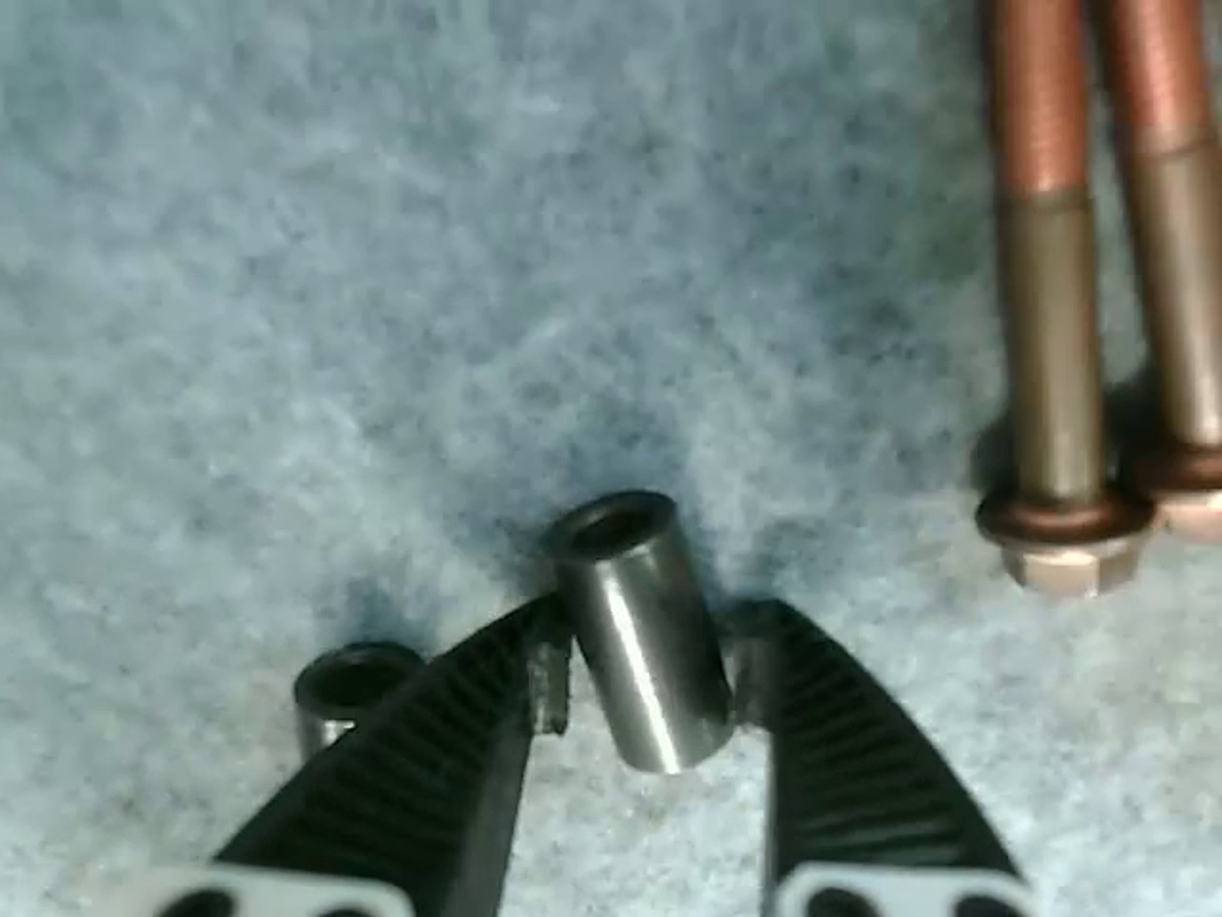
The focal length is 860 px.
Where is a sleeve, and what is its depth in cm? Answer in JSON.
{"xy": [638, 610], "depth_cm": 10.2}
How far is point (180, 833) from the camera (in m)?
0.142
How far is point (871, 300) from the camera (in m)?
0.105
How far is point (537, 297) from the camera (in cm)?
10.5
